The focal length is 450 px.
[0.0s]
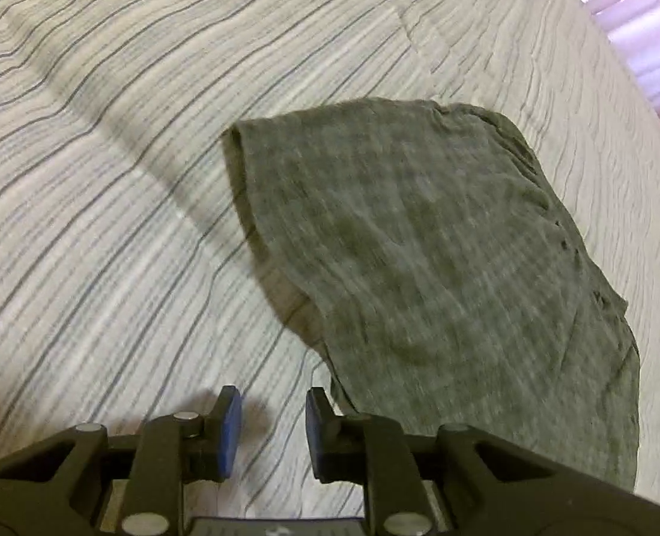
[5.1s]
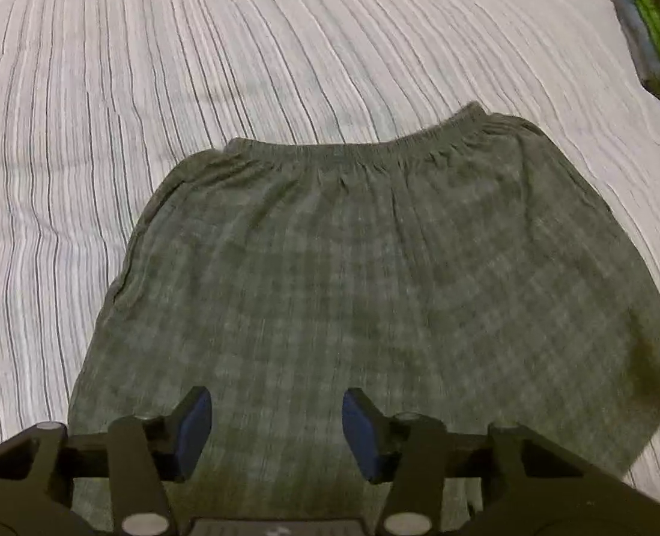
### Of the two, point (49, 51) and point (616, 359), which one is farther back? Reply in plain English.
Out of point (49, 51) and point (616, 359), the one further from the camera is point (49, 51).

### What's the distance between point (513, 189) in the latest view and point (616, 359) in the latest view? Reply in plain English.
The distance of point (513, 189) in the latest view from point (616, 359) in the latest view is about 18.0 centimetres.

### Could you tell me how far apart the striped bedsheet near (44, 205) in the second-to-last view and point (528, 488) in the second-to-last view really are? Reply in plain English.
The striped bedsheet near (44, 205) in the second-to-last view and point (528, 488) in the second-to-last view are 17.9 centimetres apart.

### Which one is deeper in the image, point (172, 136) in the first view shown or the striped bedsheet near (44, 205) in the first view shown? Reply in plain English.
Between the striped bedsheet near (44, 205) in the first view shown and point (172, 136) in the first view shown, the greater distance from the camera belongs to point (172, 136) in the first view shown.

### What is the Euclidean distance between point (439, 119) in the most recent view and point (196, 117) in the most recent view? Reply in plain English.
A string stretched from point (439, 119) in the most recent view to point (196, 117) in the most recent view would measure 23.4 centimetres.

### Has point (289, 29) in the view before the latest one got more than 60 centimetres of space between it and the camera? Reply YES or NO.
NO

